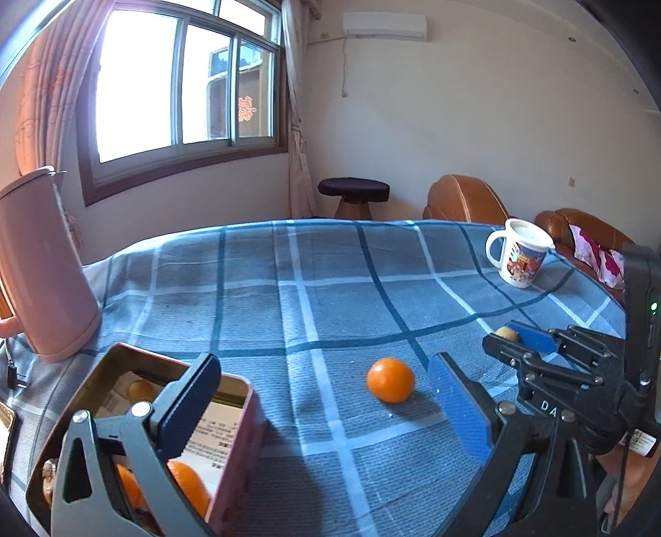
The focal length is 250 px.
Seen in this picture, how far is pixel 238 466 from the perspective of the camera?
113mm

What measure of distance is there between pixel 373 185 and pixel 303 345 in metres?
1.950

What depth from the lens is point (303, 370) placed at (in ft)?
0.709

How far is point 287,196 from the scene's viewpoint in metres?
2.265

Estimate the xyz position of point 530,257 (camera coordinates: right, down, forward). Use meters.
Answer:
(0.337, -0.041, 0.308)

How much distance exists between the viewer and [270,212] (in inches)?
80.83

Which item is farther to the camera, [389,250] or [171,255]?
[389,250]

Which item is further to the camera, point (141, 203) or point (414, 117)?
point (414, 117)

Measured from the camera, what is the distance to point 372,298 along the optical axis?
12.31 inches

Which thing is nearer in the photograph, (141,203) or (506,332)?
(506,332)

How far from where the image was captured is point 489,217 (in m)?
1.037

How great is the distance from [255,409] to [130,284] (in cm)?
28.8

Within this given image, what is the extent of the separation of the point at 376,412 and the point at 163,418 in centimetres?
16.3

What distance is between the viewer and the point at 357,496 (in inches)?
4.77

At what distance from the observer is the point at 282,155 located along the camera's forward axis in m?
2.014

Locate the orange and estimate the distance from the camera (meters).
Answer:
(391, 380), 0.182 meters

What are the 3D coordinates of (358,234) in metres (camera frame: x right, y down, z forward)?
(0.053, -0.073, 0.376)

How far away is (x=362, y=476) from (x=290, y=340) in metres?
0.150
